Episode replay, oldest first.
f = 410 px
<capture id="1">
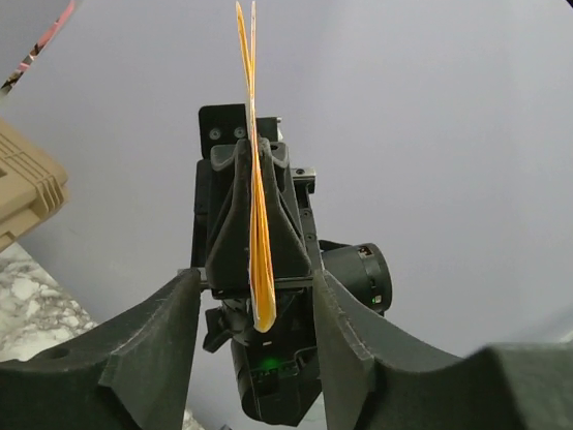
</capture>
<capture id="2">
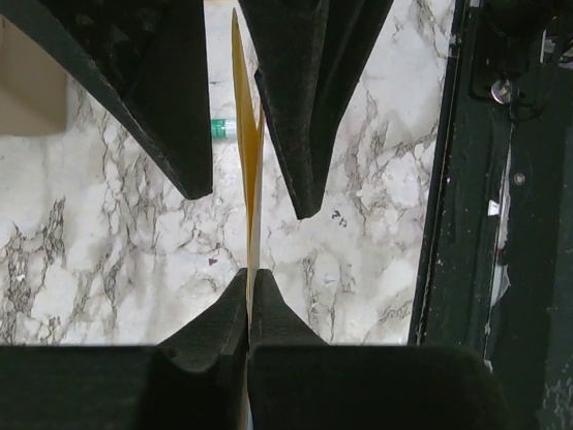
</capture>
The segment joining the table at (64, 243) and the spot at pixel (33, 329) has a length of 9.1 cm.
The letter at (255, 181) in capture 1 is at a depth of 15.7 cm.
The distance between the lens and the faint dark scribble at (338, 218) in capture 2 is 42.6 cm.
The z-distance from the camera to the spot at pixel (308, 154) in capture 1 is 70.6 cm.
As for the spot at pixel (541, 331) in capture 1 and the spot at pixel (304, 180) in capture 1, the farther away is the spot at pixel (541, 331) in capture 1.
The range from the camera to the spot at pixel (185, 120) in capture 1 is 72.2 cm.
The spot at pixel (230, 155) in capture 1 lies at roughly 25.4 cm from the camera.
